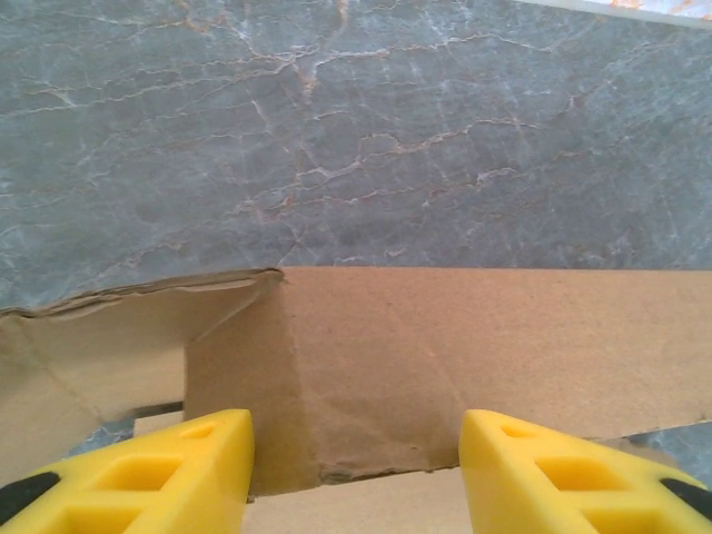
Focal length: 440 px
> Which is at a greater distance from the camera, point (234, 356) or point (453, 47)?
The farther one is point (453, 47).
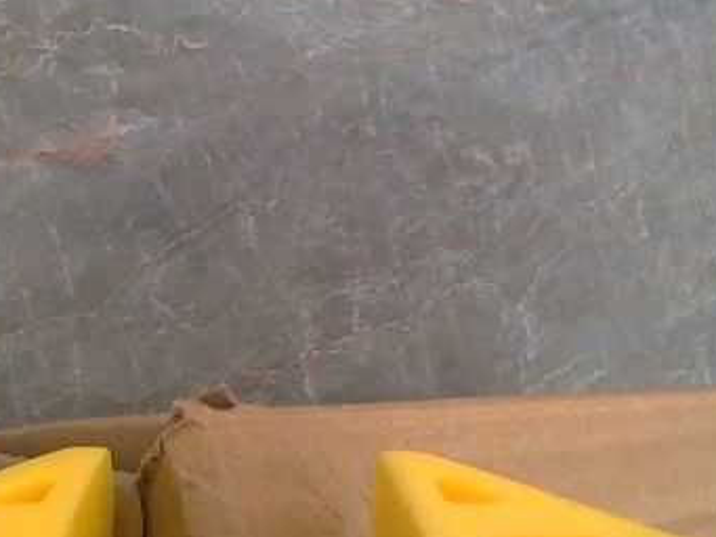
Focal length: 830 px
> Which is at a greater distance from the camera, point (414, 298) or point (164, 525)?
The farther one is point (414, 298).
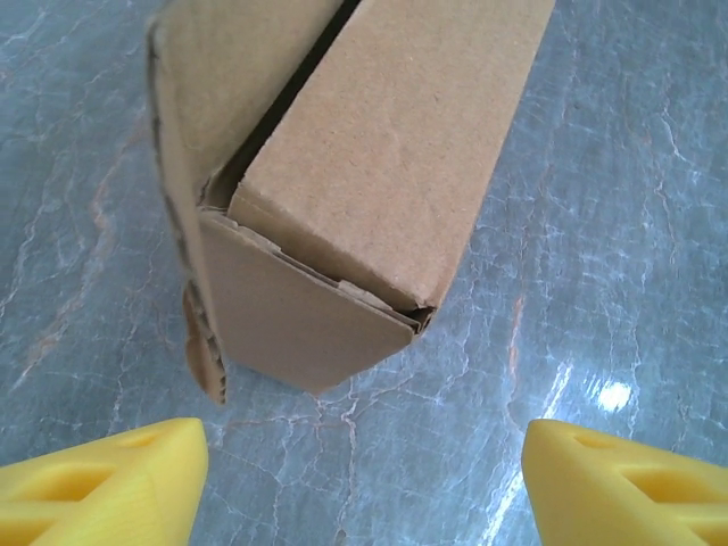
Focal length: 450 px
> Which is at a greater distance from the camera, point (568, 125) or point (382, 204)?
The farther one is point (568, 125).
